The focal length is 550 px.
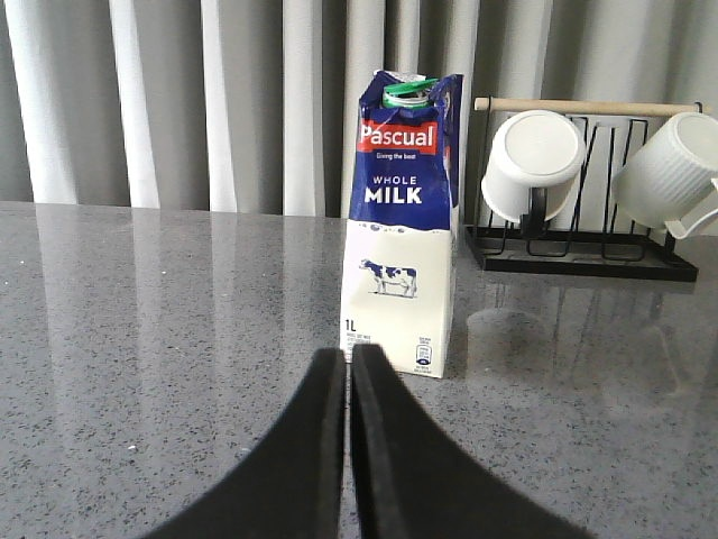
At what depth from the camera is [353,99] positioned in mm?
759

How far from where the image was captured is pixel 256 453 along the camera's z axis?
0.07 meters

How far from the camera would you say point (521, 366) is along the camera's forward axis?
0.41 m

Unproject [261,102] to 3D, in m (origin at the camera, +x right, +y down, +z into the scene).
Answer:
(-0.139, -0.201, 0.783)

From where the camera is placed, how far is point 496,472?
0.30 meters

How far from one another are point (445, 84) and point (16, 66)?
690mm

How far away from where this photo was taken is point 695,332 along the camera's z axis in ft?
1.56

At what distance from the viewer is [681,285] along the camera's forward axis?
0.58m

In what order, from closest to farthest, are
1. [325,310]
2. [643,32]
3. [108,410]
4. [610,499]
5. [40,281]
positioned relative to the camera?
[610,499], [108,410], [325,310], [40,281], [643,32]

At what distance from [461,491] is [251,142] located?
0.76m

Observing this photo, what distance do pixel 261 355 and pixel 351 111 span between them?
1.481 ft

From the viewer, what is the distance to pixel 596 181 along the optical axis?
0.70 m

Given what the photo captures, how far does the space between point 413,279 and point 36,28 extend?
2.238 feet

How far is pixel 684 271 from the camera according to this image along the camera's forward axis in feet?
1.96

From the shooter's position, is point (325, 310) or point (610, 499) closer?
point (610, 499)

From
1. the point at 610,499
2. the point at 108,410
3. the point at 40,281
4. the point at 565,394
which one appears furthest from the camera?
the point at 40,281

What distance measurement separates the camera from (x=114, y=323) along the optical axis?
1.467 feet

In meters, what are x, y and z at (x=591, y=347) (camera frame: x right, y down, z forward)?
(0.184, 0.082, 0.440)

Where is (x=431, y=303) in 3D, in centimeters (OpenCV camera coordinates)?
(4.8, 4.0, 36.8)

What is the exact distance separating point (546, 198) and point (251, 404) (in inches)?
13.96

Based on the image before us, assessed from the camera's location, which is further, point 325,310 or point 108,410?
point 325,310

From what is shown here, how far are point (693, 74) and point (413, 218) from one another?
610 mm

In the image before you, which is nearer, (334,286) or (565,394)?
(565,394)
